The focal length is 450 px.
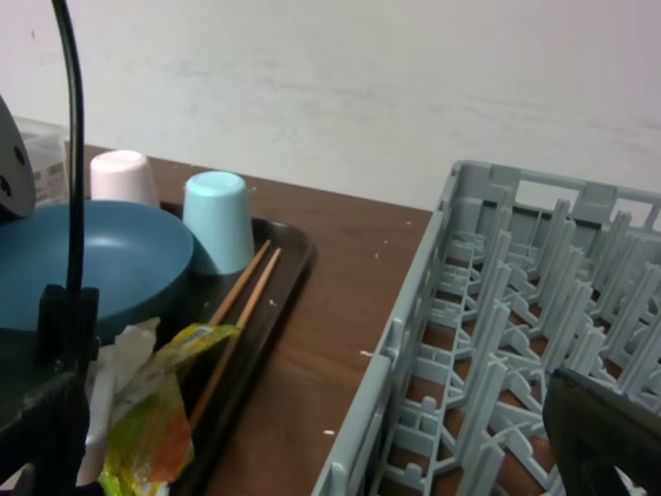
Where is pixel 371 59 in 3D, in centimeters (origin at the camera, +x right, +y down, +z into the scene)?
(5.0, -23.5, 55.7)

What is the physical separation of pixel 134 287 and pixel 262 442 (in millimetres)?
200

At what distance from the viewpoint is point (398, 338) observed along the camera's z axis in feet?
0.780

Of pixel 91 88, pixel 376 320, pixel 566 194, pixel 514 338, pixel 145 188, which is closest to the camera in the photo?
pixel 514 338

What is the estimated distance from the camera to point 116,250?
43.1 cm

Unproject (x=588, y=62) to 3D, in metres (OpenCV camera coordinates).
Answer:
(0.283, -0.203, 0.493)

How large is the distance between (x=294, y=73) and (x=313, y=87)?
0.032 m

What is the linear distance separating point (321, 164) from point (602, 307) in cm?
38.6

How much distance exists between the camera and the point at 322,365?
345 millimetres

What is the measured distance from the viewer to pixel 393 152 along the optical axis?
1.975ft

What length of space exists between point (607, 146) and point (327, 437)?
1.530 ft

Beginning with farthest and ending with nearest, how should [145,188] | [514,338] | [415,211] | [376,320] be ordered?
[415,211] > [145,188] > [376,320] > [514,338]

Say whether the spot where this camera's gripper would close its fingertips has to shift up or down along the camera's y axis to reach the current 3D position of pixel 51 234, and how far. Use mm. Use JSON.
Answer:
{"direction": "up", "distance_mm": 47}

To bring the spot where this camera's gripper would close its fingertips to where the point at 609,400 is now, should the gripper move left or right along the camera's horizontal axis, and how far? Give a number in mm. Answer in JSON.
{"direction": "right", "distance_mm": 52}

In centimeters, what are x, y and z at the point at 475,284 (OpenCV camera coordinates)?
(13.9, 3.5, 43.2)

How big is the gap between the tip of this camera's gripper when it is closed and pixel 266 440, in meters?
0.211

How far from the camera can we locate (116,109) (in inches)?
27.69

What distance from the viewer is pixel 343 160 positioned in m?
0.628

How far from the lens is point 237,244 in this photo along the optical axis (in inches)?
16.86

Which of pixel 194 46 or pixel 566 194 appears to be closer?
pixel 566 194

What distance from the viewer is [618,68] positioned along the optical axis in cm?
48.7

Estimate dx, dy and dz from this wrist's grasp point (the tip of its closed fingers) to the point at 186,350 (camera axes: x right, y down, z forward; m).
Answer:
(-0.088, 0.030, 0.184)

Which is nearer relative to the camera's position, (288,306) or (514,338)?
(514,338)

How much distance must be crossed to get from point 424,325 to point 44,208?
36.7 centimetres

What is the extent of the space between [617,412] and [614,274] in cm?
44.7

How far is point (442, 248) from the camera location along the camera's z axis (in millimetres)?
410
